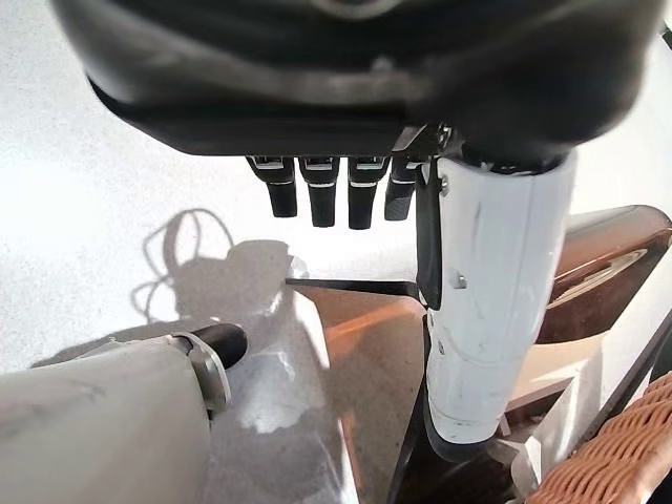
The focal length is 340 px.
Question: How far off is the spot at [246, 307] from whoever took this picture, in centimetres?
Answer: 48.9 centimetres.

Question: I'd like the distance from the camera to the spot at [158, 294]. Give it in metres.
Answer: The spot at [158, 294] sits about 0.457 metres away.

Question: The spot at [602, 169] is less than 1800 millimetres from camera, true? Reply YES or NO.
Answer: YES

